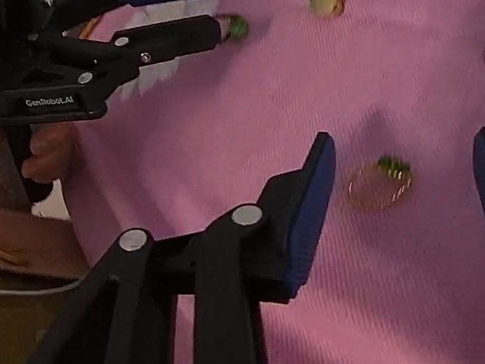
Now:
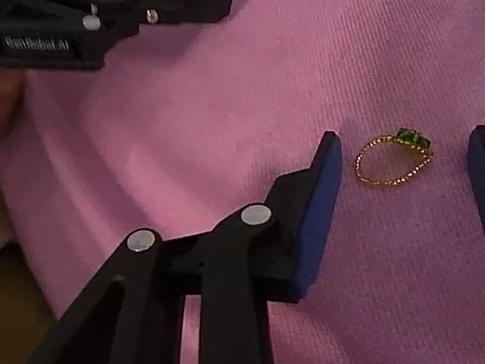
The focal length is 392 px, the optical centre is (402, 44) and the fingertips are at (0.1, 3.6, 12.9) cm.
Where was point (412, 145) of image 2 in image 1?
[393, 172]
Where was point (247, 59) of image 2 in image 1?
[261, 103]
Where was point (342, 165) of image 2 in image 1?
[335, 176]
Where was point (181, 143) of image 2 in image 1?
[213, 183]
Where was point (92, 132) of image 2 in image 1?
[145, 180]
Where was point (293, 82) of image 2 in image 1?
[300, 119]
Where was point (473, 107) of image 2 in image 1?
[455, 128]
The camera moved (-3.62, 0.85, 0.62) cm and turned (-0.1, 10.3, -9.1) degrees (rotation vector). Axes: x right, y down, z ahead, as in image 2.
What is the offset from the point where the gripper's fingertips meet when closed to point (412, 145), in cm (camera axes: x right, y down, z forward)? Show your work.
In image 1: (393, 172)
Lens distortion: small
Corrected for the turn = (393, 172) rotated by (0.1, -10.3, 9.1) degrees = (301, 166)
Parallax in x = 301 − 412 = -111 px
Pixels from centre = 301 − 402 = -101 px
Depth = (focal length × move right − pixels from centre × move ahead) ÷ parallax = (392 × (-3.62) − (-101) × 0.62) ÷ (-111) = (-1419.04 − (-62.62)) ÷ (-111) = -1356.42 ÷ (-111) = 12.2 cm
Right of the camera = (x − centre x) × depth ÷ focal length = (412 − 402) × 12.2 ÷ 392 = 0.3 cm
Down from the camera = (y − centre y) × depth ÷ focal length = (145 − 44) × 12.2 ÷ 392 = 3.1 cm
Offset = (right, down, depth) − fingertips = (0.3, 3.1, 12.2) − (0.1, 3.6, 12.9) = (0.2, -0.5, -0.7) cm
Would closing now pinch that exact spot? yes
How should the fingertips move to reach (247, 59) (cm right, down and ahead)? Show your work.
In image 1: (261, 103)
Lens distortion: small
Corrected for the turn = (261, 103) rotated by (0.1, -10.3, 9.1) degrees = (167, 77)
Parallax in x = 167 − 247 = -80 px
Pixels from centre = 167 − 402 = -235 px
Depth = (focal length × move right − pixels from centre × move ahead) ÷ parallax = (392 × (-3.62) − (-235) × 0.62) ÷ (-80) = (-1419.04 − (-145.7)) ÷ (-80) = -1273.34 ÷ (-80) = 15.9 cm
Right of the camera ≈ -6.6 cm
Down from the camera ≈ 0.6 cm
Offset = (right, down, depth) − fingertips = (-6.6, 0.6, 15.9) − (0.1, 3.6, 12.9) = (-6.7, -3.0, 3.0) cm
Would closing now pinch that exact spot? no
